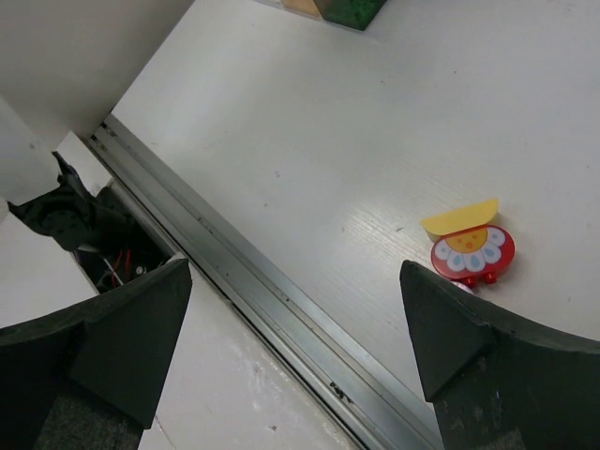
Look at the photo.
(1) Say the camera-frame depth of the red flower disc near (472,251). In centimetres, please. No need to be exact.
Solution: Depth: 29 cm.
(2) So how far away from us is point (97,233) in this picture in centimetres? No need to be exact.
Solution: Roughly 46 cm.
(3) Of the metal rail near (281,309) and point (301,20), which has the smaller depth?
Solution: That would be the metal rail near (281,309).
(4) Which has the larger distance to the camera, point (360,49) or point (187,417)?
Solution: Farther: point (360,49)
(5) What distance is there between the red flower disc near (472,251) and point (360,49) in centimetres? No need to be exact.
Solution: The distance is about 29 cm.
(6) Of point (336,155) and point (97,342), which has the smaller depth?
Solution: Point (97,342) is closer to the camera.
